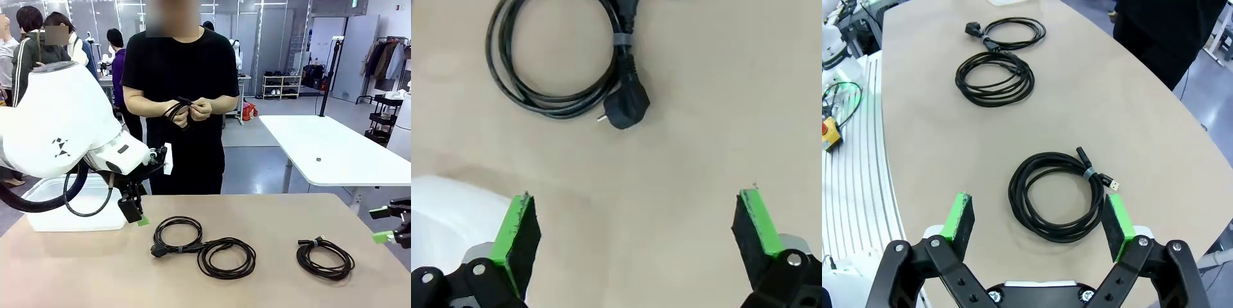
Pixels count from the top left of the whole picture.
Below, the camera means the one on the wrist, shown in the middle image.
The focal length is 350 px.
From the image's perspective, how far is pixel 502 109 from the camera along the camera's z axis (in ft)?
1.30

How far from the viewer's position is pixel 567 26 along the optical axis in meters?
0.35

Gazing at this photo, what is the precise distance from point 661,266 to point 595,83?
21.6cm

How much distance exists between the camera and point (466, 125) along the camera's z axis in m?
0.42

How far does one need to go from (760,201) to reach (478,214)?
30.8cm

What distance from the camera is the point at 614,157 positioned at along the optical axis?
37.0cm

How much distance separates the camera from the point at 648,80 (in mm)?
341

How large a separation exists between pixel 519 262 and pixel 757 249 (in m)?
0.08

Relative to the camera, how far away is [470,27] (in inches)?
15.17

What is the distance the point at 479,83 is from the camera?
399mm

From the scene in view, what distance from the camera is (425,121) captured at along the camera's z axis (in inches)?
17.36

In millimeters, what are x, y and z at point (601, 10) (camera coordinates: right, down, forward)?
(-17, -145, 336)

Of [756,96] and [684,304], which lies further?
[684,304]

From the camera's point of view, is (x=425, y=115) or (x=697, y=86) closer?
(x=697, y=86)

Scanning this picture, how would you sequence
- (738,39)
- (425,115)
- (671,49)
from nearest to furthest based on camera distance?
(738,39)
(671,49)
(425,115)

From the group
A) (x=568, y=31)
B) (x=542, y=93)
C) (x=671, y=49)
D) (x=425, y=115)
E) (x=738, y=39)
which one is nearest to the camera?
(x=738, y=39)

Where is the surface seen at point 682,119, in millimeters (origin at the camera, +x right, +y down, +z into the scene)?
(65, -33, 340)

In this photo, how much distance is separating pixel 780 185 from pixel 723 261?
0.342 ft

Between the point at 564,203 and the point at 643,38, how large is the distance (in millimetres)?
203

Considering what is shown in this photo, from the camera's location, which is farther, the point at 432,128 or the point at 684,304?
the point at 432,128

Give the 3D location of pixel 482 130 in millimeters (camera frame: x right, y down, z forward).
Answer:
(-166, -27, 413)

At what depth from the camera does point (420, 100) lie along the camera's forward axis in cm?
43.5

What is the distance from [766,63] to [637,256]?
0.25m
